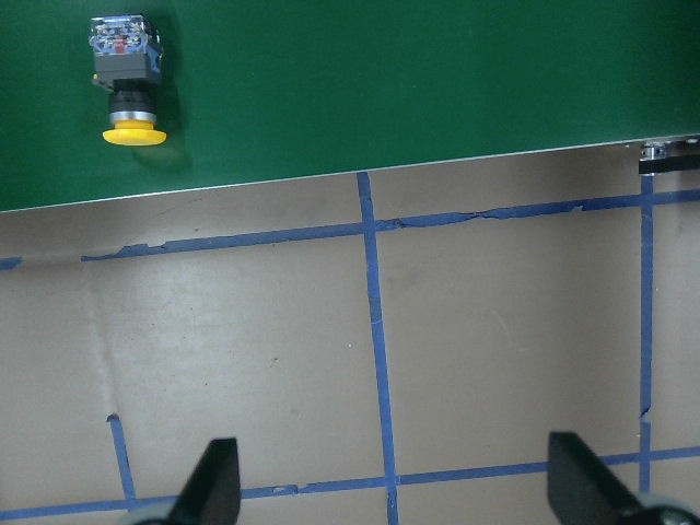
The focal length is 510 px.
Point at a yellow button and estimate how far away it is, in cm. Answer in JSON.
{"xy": [131, 98], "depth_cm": 33.7}
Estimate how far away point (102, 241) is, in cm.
43.9
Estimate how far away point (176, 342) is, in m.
0.456
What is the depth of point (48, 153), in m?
0.357
